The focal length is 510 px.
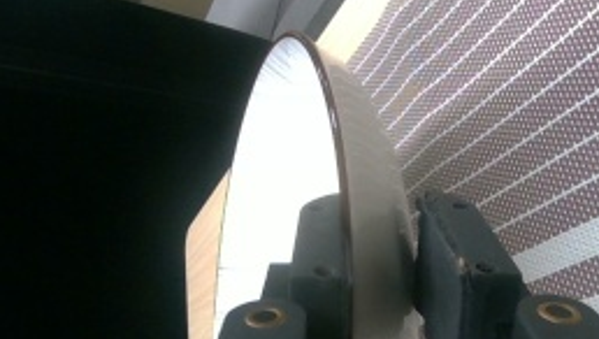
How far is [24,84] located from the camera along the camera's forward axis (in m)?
1.28

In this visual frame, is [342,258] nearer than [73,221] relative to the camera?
Yes

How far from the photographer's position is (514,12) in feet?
0.64

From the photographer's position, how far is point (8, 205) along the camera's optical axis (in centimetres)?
123.8

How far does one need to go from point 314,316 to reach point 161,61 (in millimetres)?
1316

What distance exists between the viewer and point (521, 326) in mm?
65

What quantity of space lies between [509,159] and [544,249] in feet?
0.12

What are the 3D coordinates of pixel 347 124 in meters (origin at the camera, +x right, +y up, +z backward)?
(0.010, 0.009, -0.106)

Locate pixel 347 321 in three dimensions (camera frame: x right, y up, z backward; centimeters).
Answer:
(0.7, -2.4, -7.7)

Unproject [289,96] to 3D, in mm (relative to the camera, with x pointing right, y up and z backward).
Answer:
(-4, 29, -208)

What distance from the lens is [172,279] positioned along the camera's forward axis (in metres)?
1.33

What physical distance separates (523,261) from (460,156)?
5.4cm

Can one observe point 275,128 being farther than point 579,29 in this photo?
Yes

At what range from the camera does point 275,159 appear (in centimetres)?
22.7

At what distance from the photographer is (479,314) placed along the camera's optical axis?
0.234ft

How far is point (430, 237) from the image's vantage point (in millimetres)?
89

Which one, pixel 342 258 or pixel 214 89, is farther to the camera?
pixel 214 89

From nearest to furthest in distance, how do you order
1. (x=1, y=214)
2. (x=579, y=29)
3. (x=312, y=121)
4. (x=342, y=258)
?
(x=342, y=258) → (x=579, y=29) → (x=312, y=121) → (x=1, y=214)

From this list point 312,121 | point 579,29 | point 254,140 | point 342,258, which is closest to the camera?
point 342,258

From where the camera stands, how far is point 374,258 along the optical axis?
90 millimetres

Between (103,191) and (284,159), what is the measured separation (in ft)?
4.02

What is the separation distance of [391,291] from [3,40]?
1.37 m

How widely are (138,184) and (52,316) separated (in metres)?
0.39
